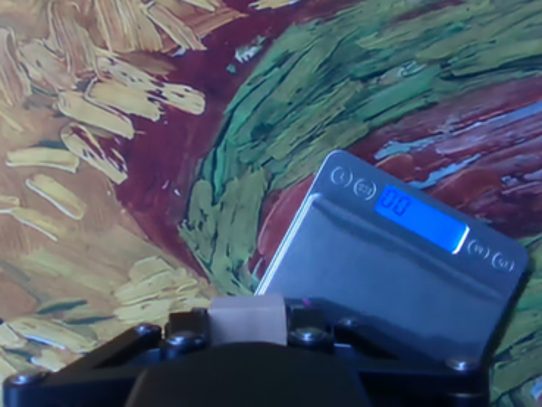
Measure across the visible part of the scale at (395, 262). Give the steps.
Physical span: about 10.7 cm
Edges: (294, 219), (501, 322)
Apparent span = sqrt((501 - 294)^2 + (322 - 219)^2) = 231 px
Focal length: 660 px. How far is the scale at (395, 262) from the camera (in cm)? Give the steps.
Distance from the camera = focal length * physical span / apparent span = 660 * 10.7 / 231 = 30.6 cm
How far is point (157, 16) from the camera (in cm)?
33.4
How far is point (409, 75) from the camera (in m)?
0.33
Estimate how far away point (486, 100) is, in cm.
32.6
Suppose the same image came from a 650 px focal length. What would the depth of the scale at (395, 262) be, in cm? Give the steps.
Distance from the camera = focal length * physical span / apparent span = 650 * 10.7 / 231 = 30.1 cm
